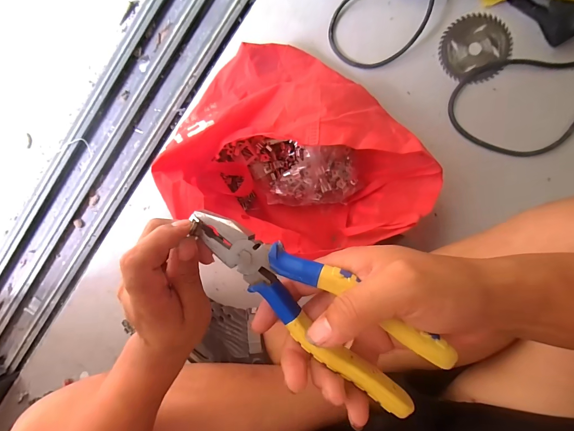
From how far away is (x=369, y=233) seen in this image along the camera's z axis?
16.92 inches

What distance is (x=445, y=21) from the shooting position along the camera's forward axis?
0.479 m

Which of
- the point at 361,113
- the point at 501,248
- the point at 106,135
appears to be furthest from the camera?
the point at 106,135

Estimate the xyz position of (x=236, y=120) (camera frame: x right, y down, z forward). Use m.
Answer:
(-0.070, -0.127, 0.402)

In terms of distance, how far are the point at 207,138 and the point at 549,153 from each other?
502 mm

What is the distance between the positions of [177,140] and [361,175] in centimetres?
28.1

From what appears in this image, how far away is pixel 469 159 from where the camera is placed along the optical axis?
47.0cm

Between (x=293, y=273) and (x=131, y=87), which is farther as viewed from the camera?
(x=131, y=87)

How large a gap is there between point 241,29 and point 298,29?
9.9 centimetres

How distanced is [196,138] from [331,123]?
0.584 feet

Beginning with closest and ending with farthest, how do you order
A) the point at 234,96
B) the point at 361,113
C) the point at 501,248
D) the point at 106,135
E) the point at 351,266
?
the point at 351,266, the point at 501,248, the point at 361,113, the point at 234,96, the point at 106,135

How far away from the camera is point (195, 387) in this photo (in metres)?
0.348

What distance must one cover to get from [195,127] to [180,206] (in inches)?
4.24

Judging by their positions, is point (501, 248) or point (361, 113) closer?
point (501, 248)

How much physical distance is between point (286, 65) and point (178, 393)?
18.94 inches

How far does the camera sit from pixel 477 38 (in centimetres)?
47.2

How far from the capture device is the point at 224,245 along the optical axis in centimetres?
21.1

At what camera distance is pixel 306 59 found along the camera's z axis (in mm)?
479

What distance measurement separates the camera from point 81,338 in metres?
0.562

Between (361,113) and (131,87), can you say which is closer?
(361,113)

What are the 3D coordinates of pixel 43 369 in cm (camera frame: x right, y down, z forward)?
(-48.6, 30.8, 55.0)

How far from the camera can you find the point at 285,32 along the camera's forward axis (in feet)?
1.669

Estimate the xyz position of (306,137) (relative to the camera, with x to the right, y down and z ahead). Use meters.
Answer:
(0.024, -0.101, 0.392)
